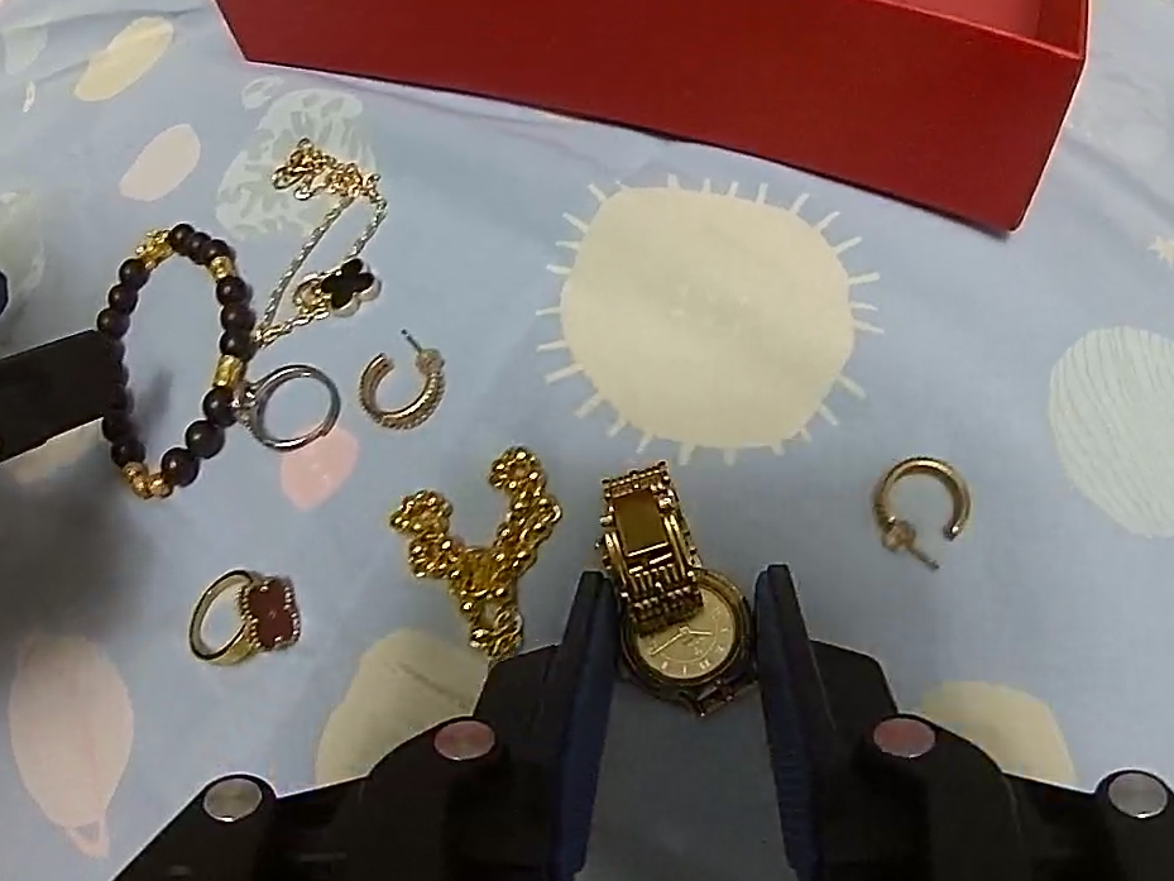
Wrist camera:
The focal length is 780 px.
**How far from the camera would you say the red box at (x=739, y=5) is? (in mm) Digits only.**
138

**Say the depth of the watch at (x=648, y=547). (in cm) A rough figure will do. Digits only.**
12

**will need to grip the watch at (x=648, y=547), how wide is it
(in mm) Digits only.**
14

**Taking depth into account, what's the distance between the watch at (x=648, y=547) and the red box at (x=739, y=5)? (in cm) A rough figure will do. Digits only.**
10

